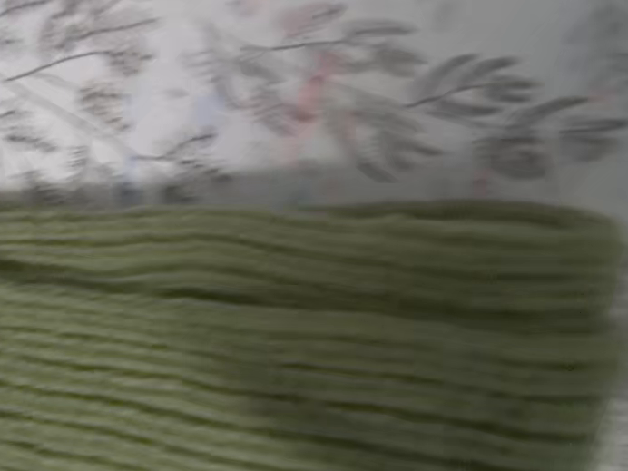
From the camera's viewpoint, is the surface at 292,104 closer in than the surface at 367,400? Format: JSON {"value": false}
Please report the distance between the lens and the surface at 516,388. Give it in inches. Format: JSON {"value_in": 5.9}
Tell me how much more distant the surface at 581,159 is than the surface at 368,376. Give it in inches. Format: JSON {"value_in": 1.0}
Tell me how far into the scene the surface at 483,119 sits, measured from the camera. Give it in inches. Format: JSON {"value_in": 6.9}
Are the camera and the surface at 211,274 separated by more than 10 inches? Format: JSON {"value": false}
